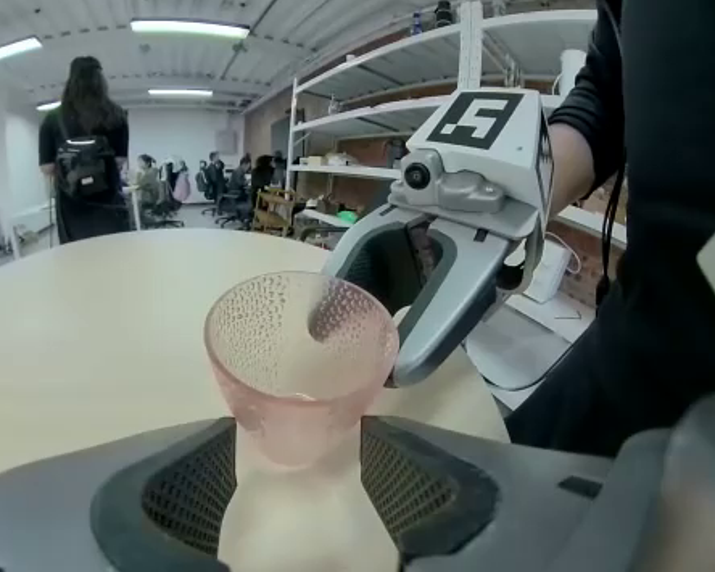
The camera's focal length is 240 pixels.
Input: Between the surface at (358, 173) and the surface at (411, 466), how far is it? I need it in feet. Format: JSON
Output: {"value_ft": 6.2}
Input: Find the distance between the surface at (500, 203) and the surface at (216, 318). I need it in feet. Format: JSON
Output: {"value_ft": 0.5}
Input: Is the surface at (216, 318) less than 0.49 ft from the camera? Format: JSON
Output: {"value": true}
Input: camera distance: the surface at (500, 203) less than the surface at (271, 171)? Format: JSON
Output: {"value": true}
